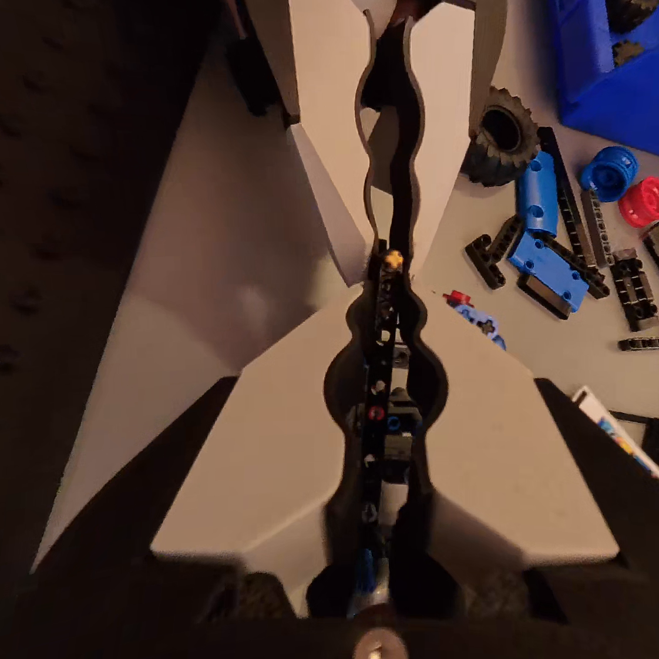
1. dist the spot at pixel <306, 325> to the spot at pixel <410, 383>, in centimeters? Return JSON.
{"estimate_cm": 2.8}
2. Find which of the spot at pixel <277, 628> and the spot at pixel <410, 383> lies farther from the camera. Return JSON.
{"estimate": "spot at pixel <410, 383>"}
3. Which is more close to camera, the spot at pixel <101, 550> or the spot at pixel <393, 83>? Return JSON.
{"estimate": "spot at pixel <101, 550>"}
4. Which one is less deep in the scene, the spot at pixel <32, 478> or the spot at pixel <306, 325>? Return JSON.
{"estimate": "spot at pixel <306, 325>"}
